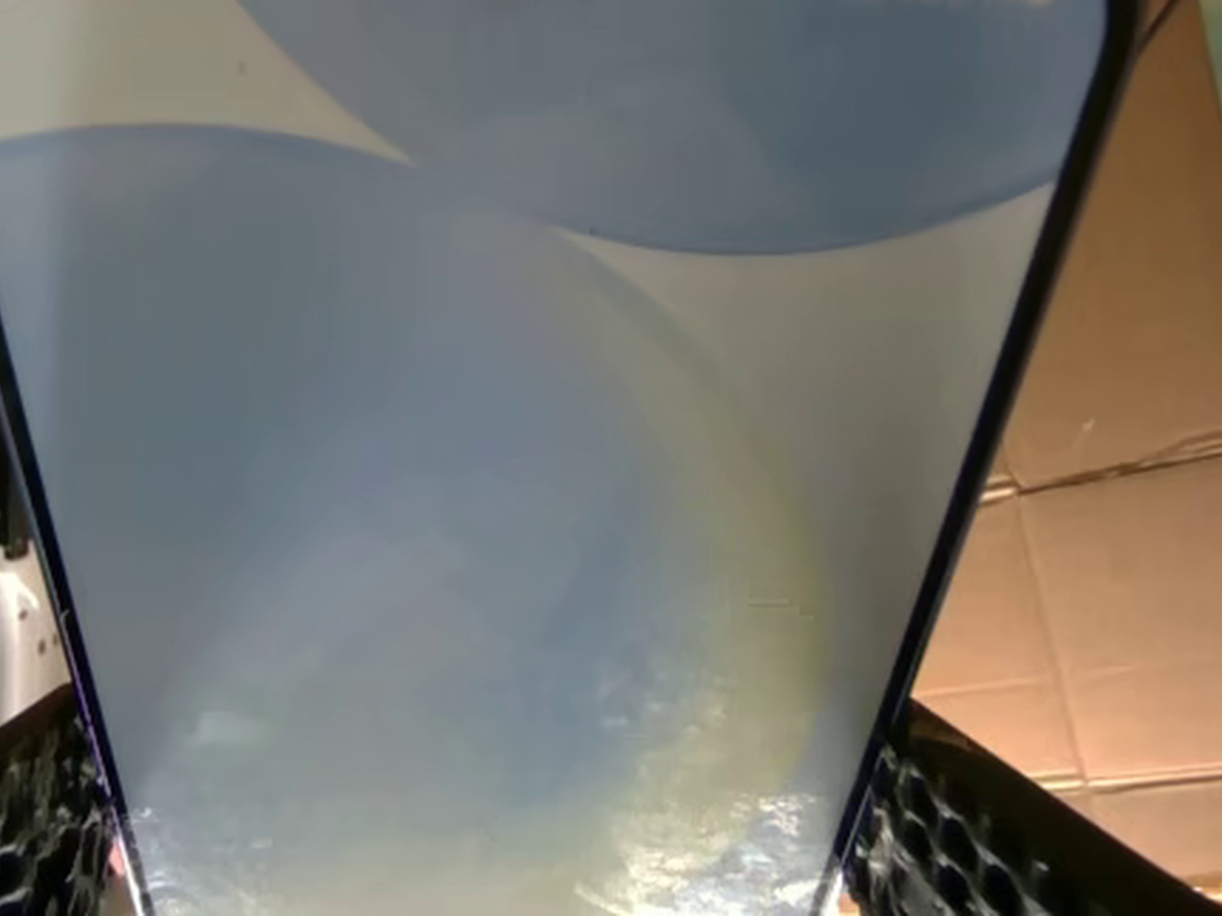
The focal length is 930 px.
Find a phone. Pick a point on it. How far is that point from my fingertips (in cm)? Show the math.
Where the fingertips would meet: pixel (492, 733), depth ≈ 9.5 cm
Phone: pixel (514, 208), depth ≈ 6.5 cm
Ahead = object depth − fingertip depth = 6.5 − 9.5 = -3.0 cm
Right of the fingertips ≈ 0.2 cm
Down from the fingertips ≈ -4.8 cm
Total distance = √(ahead² + right² + down²) = √((-3.0)² + 0.2² + (-4.8)²) = 5.7 cm
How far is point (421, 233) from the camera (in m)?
0.066
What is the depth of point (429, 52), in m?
0.060
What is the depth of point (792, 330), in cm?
6.8
